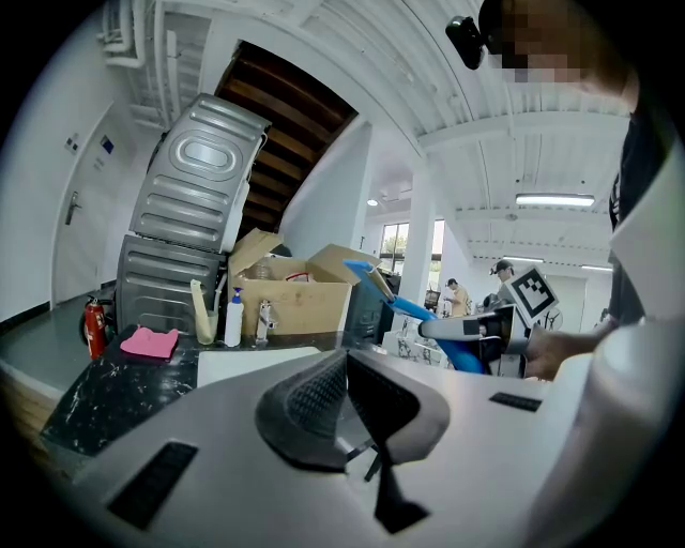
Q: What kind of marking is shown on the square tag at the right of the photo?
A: It bears a black and white blocky pattern resembling a fiducial marker.
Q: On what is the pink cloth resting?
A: The dark, marbled countertop
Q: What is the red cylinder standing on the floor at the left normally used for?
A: It is a fire extinguisher, which is normally used to put out fires.
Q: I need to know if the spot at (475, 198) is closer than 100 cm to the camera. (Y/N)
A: N
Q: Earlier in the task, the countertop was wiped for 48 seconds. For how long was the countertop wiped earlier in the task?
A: 48 seconds
